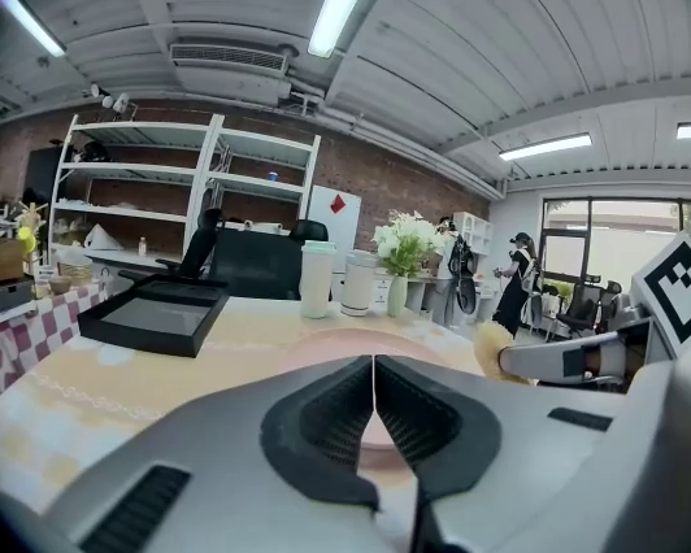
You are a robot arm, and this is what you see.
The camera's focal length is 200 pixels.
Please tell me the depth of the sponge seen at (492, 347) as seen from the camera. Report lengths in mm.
154 millimetres

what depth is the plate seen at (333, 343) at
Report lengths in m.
0.354 metres

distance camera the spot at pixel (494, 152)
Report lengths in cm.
227.2 centimetres

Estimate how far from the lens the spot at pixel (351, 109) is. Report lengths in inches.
85.7 inches

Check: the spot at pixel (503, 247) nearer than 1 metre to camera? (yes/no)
no

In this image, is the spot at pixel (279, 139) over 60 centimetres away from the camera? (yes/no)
yes

